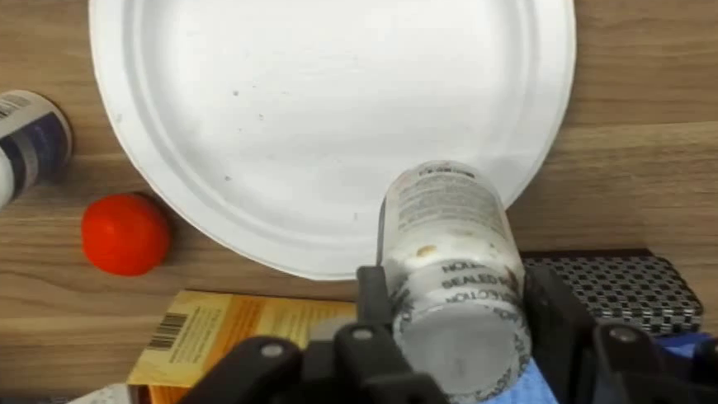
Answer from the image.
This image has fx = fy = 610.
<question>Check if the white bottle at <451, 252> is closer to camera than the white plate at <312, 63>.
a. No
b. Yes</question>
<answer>b</answer>
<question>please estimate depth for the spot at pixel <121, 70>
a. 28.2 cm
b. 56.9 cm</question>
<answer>a</answer>
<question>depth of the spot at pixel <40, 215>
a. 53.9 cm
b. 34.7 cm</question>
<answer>b</answer>
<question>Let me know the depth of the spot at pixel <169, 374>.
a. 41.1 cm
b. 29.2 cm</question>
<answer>b</answer>
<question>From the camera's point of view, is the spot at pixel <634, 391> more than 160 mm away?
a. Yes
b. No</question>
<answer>b</answer>
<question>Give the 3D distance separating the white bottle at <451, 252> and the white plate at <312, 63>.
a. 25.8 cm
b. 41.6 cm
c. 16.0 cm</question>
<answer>c</answer>
